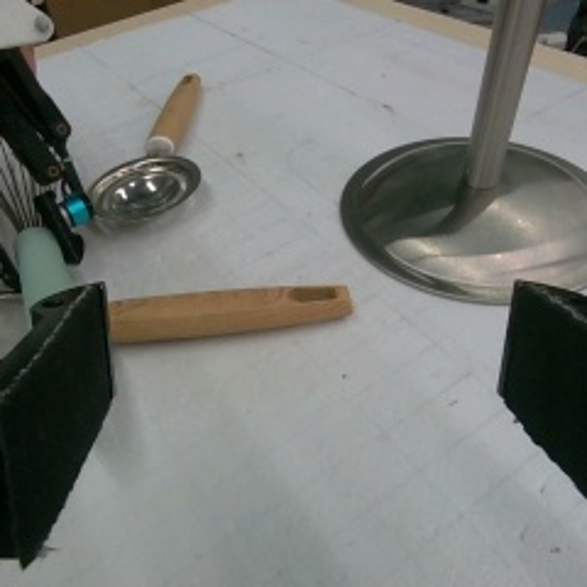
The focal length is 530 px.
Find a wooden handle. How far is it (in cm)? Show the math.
Position in the image: (177, 316)
Opposite edges: (228, 292), (232, 334)
Span in pixels = √((232 - 228)² + (334 - 292)²) = 42 px
True span ≈ 1.9 cm
Depth = focal length × true span / span in pixels = 530 × 1.9 / 42 = 24.0 cm
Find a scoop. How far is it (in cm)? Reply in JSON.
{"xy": [143, 189], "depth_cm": 32.9}
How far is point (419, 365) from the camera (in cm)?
22.4
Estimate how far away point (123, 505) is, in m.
0.195
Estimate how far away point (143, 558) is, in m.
0.180
